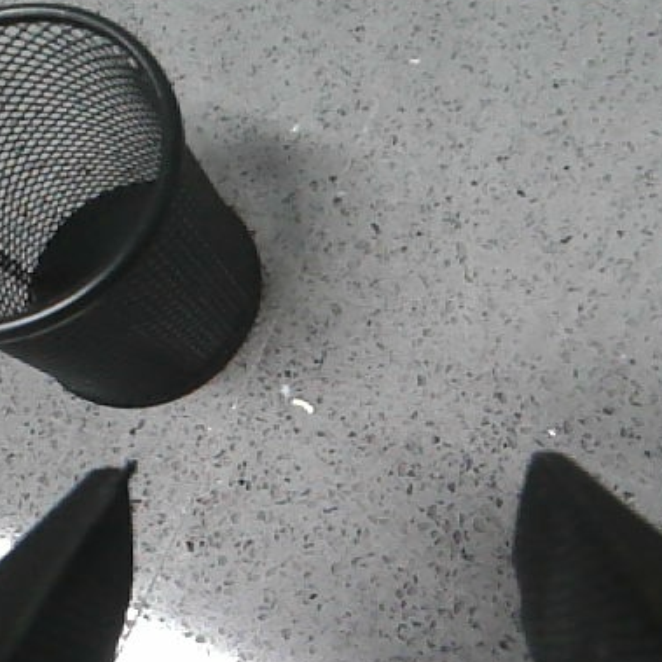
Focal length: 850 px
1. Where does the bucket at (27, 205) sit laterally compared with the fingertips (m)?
0.097 m to the left
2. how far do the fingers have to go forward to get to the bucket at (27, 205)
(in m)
0.175 m
